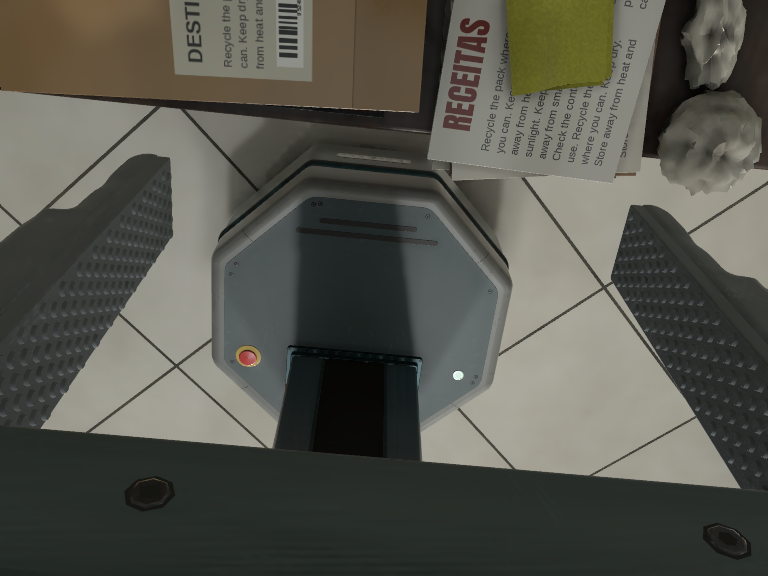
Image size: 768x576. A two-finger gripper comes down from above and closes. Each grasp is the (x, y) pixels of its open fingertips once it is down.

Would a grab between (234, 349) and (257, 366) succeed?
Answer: Yes

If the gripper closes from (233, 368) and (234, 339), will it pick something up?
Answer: No

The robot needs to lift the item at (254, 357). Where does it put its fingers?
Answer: [[233, 351], [263, 360]]

